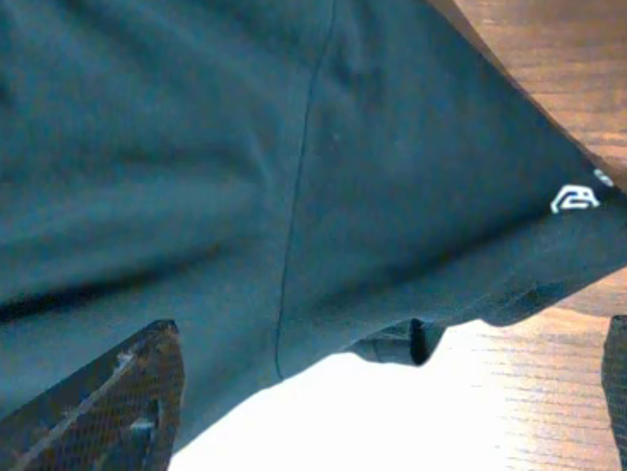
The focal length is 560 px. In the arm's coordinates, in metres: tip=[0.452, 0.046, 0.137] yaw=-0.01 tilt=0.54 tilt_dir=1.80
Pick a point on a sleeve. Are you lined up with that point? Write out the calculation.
Sleeve: pixel (465, 220)
Spot straight below the gripper: (435, 274)
Offset right in the picture ~ 0.012 m
Offset up in the picture ~ 0.023 m
Picture right, in the arm's axes = (cos(yaw), sin(yaw)) = (cos(-0.01), sin(-0.01)) = (1.000, -0.010)
Picture up, in the arm's axes = (-sin(yaw), cos(yaw)) = (0.010, 1.000)
Move = offset right * picture right + offset up * picture up = 0.012 * (1.000, -0.010) + 0.023 * (0.010, 1.000) = (0.012, 0.023) m
Goal = tip + move = (0.452, 0.046) + (0.012, 0.023) = (0.464, 0.069) m
Distance to move = sqrt(0.012**2 + 0.023**2) = 0.026 m
Lined up (within 0.02 m)? 0.026 >= 0.02, so no
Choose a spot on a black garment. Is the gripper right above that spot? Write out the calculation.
Black garment: pixel (185, 131)
Spot straight below the gripper: (435, 274)
Offset right in the picture ~ -0.117 m
Offset up in the picture ~ 0.063 m
Picture right, in the arm's axes = (cos(yaw), sin(yaw)) = (cos(-0.01), sin(-0.01)) = (1.000, -0.010)
Picture up, in the arm's axes = (-sin(yaw), cos(yaw)) = (0.010, 1.000)
Move = offset right * picture right + offset up * picture up = -0.117 * (1.000, -0.010) + 0.063 * (0.010, 1.000) = (-0.116, 0.064) m
Goal = tip + move = (0.452, 0.046) + (-0.116, 0.064) = (0.336, 0.110) m
Distance to move = sqrt((-0.116)**2 + 0.064**2) = 0.132 m
Lined up (within 0.02 m)? 0.132 >= 0.02, so no
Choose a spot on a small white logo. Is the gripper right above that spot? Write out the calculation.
Small white logo: pixel (574, 197)
Spot straight below the gripper: (435, 274)
Offset right in the picture ~ 0.057 m
Offset up in the picture ~ 0.033 m
Picture right, in the arm's axes = (cos(yaw), sin(yaw)) = (cos(-0.01), sin(-0.01)) = (1.000, -0.010)
Picture up, in the arm's axes = (-sin(yaw), cos(yaw)) = (0.010, 1.000)
Move = offset right * picture right + offset up * picture up = 0.057 * (1.000, -0.010) + 0.033 * (0.010, 1.000) = (0.057, 0.032) m
Goal = tip + move = (0.452, 0.046) + (0.057, 0.032) = (0.509, 0.078) m
Distance to move = sqrt(0.057**2 + 0.032**2) = 0.065 m
Lined up (within 0.02 m)? 0.065 >= 0.02, so no
